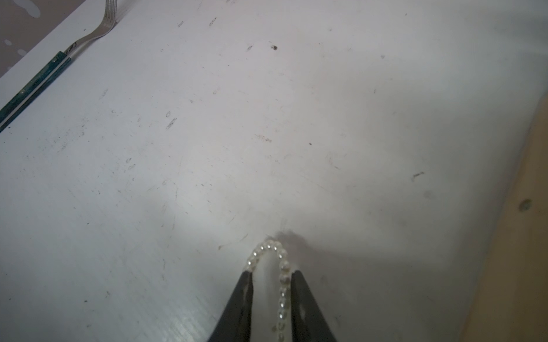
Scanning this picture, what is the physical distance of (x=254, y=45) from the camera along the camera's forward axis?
0.595 ft

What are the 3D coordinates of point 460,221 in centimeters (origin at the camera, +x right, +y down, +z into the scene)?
(9.8, 2.5, 10.6)

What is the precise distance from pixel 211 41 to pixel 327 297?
0.22m

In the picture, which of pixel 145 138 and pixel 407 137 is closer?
pixel 407 137

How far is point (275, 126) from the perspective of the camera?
14.7 centimetres

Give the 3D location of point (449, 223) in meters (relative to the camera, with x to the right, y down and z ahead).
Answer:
(0.093, 0.026, 0.107)

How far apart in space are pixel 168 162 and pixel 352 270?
0.15 meters

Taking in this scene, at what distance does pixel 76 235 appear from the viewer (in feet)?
0.48

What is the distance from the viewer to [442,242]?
4.10 inches

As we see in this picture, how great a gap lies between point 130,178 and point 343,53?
0.20 metres

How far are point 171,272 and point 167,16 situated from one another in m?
0.26

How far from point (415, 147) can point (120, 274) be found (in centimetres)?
20.6

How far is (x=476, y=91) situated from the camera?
129 millimetres

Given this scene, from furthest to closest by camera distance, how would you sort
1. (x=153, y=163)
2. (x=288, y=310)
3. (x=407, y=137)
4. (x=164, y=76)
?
(x=164, y=76), (x=153, y=163), (x=407, y=137), (x=288, y=310)

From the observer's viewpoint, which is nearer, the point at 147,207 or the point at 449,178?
the point at 449,178

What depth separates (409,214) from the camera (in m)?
0.11

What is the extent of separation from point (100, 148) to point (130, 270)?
4.26 inches

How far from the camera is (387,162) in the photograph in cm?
12.4

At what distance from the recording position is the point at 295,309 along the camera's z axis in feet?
0.26

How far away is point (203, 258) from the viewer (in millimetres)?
124

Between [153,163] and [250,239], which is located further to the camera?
[153,163]

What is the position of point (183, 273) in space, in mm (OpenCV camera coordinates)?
(-57, 60, 123)

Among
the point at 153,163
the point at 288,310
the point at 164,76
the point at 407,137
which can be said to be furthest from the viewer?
the point at 164,76
